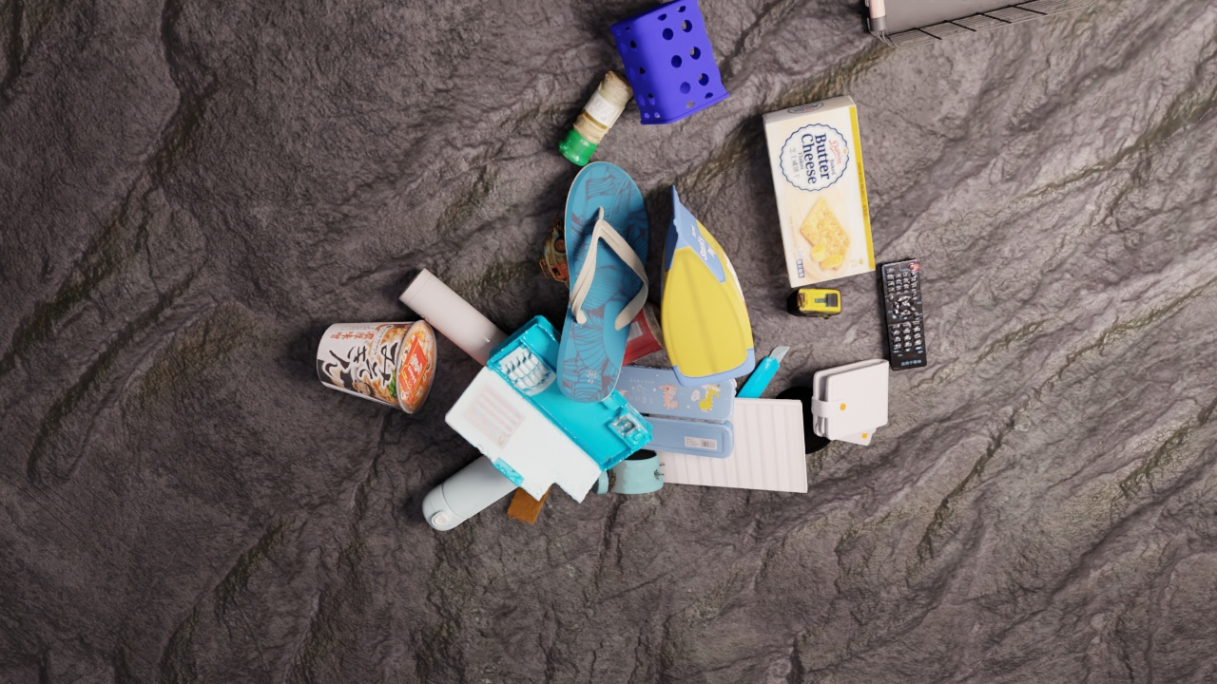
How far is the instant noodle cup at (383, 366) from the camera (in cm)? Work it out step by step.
Opposite edges: (316, 365), (436, 365)
True size ≈ 15.8 cm
Size in the image = 436 − 316 = 120 px
Focal length ≈ 870 px
Distance = focal length × true size / size in the image = 870 × 15.8 / 120 = 114.5 cm
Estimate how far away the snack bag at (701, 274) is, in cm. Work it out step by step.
Opposite edges: (672, 186), (705, 383)
True size ≈ 24.0 cm
Size in the image = √((705 − 672)² + (383 − 186)²) = 200 px
Distance = focal length × true size / size in the image = 870 × 24.0 / 200 = 104.4 cm
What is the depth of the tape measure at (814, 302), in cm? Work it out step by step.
Opposite edges: (786, 300), (841, 304)
True size ≈ 6.9 cm
Size in the image = √((841 − 786)² + (304 − 300)²) = 55 px
Distance = focal length × true size / size in the image = 870 × 6.9 / 55 = 109.1 cm
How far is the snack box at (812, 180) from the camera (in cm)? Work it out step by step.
Opposite edges: (808, 104), (836, 279)
True size ≈ 21.2 cm
Size in the image = √((836 − 808)² + (279 − 104)²) = 177 px
Distance = focal length × true size / size in the image = 870 × 21.2 / 177 = 104.2 cm
